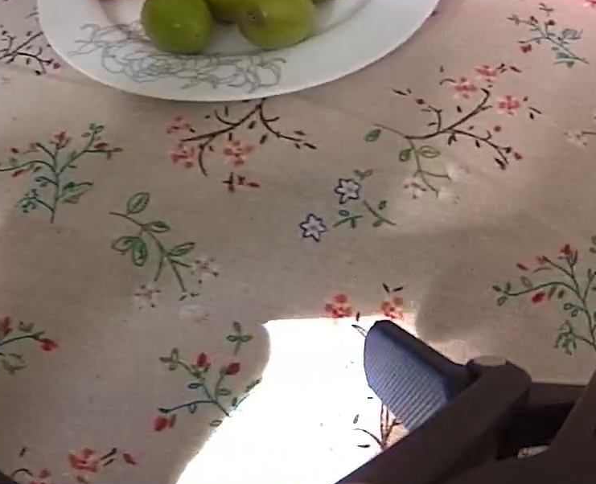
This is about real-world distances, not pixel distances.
**For the log: distance between the spot at (x=392, y=265) and the spot at (x=216, y=363)?**
6.8 cm

**When you look at this picture and think about how far things are from the camera, which would you say is nearer, the spot at (x=72, y=72) or the spot at (x=216, y=363)?**
The spot at (x=216, y=363)

**Where along the depth axis is the spot at (x=440, y=201), counting from the camera?**
21.5 cm

